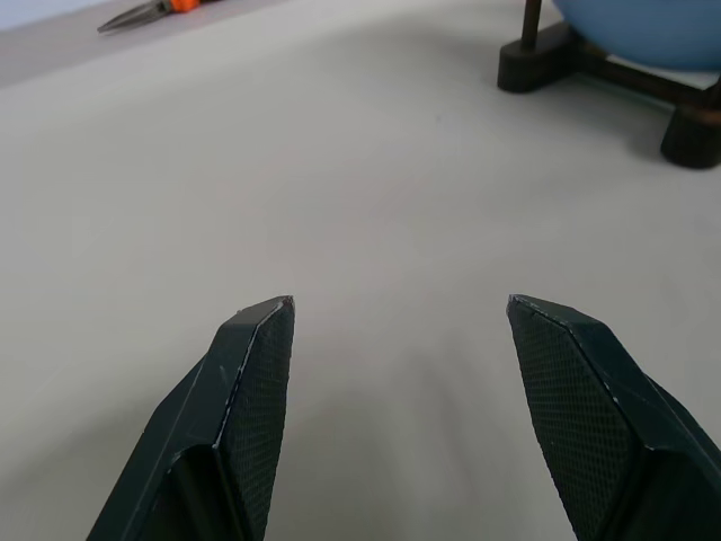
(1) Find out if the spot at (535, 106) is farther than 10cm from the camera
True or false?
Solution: true
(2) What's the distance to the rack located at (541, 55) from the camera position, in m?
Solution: 0.226
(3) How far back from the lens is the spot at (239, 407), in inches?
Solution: 2.6
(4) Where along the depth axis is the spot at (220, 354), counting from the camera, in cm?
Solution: 7.1
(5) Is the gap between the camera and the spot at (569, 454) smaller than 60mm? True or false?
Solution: false
